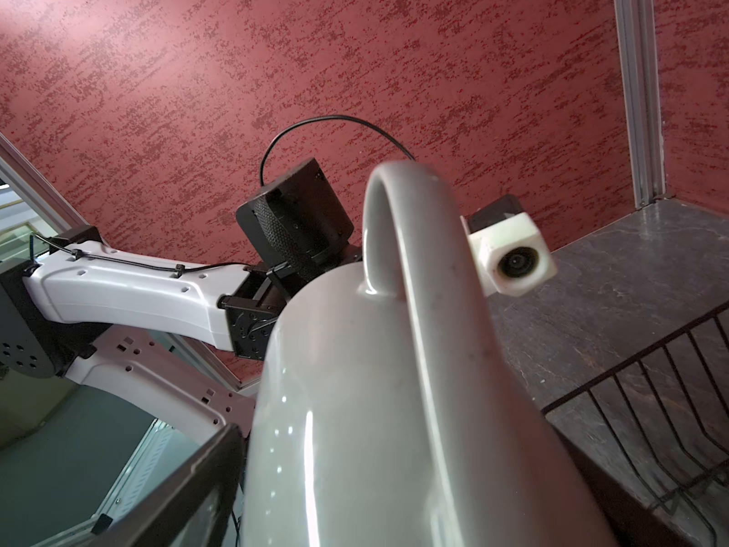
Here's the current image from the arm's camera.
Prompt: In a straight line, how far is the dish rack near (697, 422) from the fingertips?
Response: Roughly 40.1cm

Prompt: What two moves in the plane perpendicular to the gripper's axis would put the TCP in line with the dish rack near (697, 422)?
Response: 32.4cm to the right; 18.6cm down

